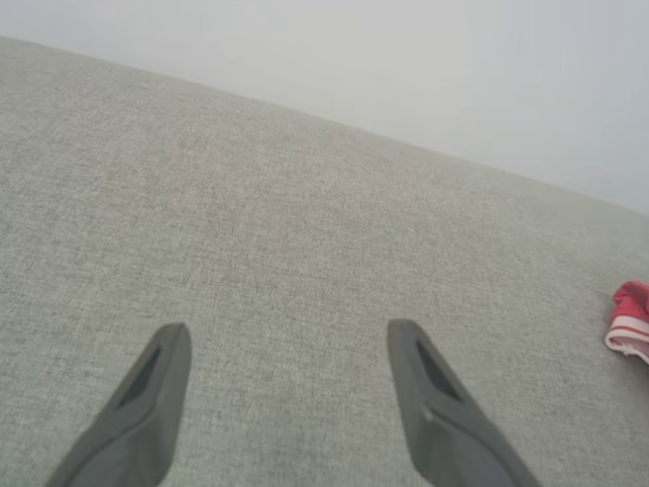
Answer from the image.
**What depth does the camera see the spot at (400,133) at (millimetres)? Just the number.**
631

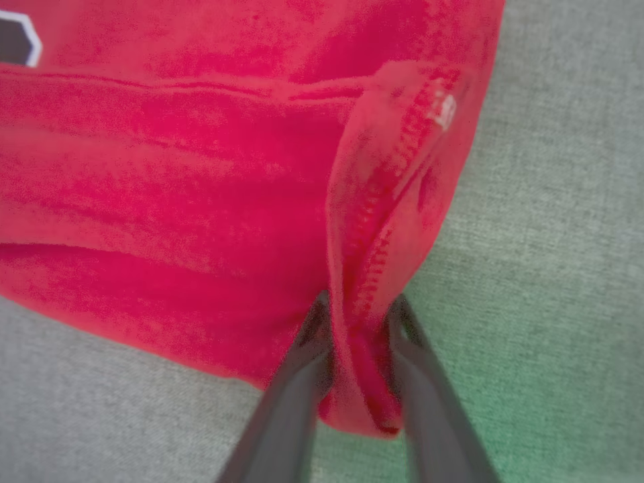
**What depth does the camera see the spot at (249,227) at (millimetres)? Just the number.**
94

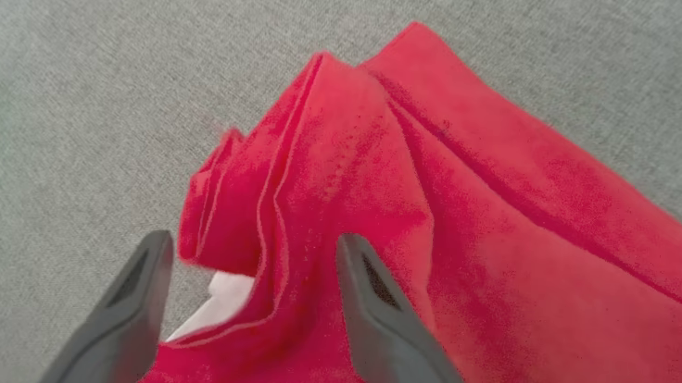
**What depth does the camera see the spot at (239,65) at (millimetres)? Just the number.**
173

